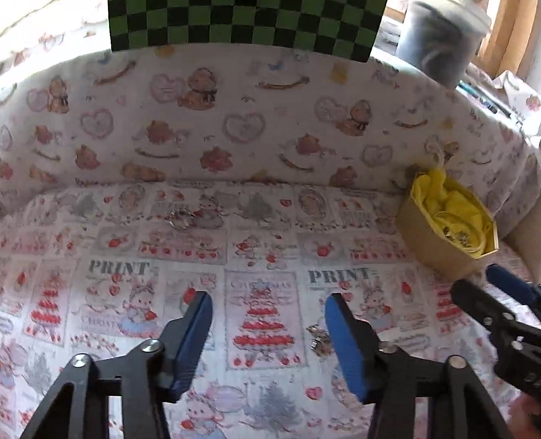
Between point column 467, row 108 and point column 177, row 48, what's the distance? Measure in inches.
10.5

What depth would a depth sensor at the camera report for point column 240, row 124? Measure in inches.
7.8

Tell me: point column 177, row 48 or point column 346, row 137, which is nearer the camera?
point column 177, row 48

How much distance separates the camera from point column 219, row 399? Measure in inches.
4.7

